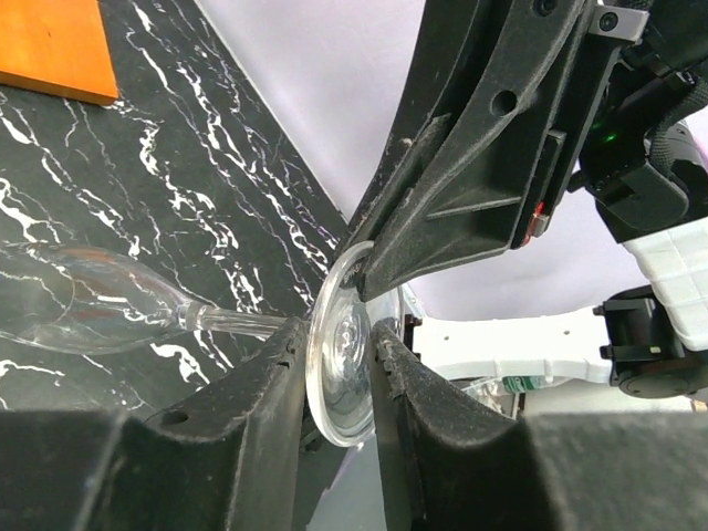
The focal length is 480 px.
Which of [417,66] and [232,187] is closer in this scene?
[417,66]

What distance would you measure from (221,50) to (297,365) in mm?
652

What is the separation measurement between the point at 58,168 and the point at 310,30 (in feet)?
1.31

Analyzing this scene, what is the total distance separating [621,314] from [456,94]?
377 millimetres

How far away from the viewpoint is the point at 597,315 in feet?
1.57

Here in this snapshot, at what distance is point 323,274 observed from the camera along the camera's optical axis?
27.21 inches

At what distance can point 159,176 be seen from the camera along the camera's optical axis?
0.52m

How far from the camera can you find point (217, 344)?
0.51 m

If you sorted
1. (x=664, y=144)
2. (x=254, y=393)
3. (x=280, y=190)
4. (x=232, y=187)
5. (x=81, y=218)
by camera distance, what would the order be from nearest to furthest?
(x=254, y=393)
(x=664, y=144)
(x=81, y=218)
(x=232, y=187)
(x=280, y=190)

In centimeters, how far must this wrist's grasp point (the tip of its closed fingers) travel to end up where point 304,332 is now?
1.1

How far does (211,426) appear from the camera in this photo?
0.07 m

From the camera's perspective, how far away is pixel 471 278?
82.7 cm

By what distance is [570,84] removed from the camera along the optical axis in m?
0.18

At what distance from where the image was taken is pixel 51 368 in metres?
0.38

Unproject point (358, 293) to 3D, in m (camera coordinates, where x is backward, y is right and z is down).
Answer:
(-0.164, 0.002, 0.010)

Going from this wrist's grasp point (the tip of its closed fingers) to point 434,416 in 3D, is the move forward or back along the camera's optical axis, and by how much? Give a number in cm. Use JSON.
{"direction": "back", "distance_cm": 7.5}

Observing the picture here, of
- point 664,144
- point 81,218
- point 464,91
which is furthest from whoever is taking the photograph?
point 81,218

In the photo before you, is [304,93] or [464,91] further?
[304,93]

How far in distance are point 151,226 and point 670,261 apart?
18.12 inches

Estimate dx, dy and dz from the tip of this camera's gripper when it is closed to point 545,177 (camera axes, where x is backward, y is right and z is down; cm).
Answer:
(-3.9, 8.1, -5.3)

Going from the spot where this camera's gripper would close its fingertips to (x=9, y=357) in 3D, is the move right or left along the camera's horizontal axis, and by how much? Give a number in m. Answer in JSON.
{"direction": "left", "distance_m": 0.258}

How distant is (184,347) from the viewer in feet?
1.56

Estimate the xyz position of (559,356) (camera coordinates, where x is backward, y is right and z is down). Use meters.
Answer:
(-0.473, 0.202, 0.090)

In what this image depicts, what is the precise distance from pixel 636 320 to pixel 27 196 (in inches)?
22.03

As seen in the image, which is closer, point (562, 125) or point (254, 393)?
point (254, 393)

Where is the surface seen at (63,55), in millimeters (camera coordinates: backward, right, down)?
(-444, -275, -199)

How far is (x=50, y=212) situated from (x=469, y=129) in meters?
0.39
